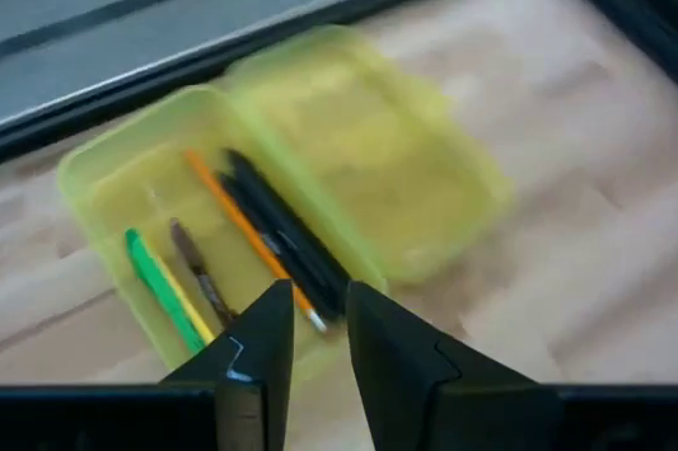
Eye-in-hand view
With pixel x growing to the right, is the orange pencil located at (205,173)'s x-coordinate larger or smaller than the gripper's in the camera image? smaller
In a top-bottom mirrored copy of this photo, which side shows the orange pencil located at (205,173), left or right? left
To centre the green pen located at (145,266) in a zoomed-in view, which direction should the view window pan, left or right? left
